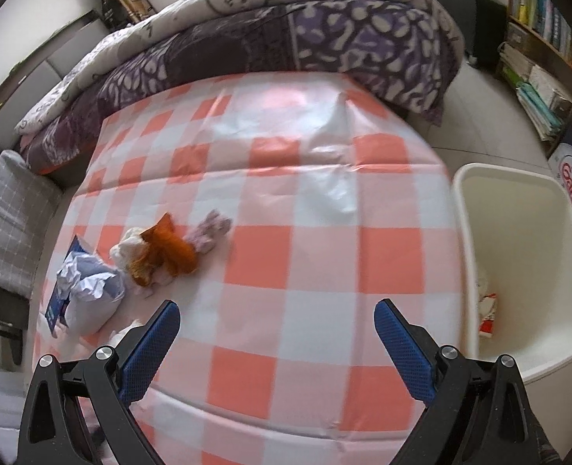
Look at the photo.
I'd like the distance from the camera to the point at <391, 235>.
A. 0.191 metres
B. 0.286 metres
A. 0.191 metres
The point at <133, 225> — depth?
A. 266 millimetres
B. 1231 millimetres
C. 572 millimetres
A. 266 millimetres
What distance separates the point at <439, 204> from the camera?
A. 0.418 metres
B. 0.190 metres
B. 0.190 metres
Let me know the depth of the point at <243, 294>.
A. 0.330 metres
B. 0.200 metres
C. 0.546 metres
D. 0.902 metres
B. 0.200 metres
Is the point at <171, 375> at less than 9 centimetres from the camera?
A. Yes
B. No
B. No
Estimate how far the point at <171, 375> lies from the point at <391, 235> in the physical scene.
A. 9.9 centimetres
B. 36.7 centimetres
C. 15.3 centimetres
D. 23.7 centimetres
D. 23.7 centimetres
